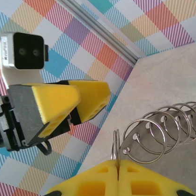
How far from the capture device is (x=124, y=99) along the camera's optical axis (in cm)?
75.2

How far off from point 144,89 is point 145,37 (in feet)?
0.737

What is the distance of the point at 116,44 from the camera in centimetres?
86.3

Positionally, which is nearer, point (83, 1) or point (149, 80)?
point (149, 80)

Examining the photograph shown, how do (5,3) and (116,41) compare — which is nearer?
(5,3)

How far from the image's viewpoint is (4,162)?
696 millimetres

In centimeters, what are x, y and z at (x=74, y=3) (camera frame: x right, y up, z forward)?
(-9.5, 39.2, 77.7)

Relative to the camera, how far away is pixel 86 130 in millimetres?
827

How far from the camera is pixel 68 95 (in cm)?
16.5

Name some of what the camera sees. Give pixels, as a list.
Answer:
- keyring (187, 128)

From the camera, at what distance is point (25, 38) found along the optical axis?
0.222 meters

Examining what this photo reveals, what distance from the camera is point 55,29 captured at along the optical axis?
0.772 m

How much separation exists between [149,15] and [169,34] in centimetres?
10.1

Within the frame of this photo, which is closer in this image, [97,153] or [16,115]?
[16,115]

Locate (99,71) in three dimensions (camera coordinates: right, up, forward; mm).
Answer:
(11, 122, 854)

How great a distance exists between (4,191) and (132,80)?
2.139 feet

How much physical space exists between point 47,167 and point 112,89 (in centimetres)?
44.0

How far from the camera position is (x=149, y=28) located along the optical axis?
0.676 m
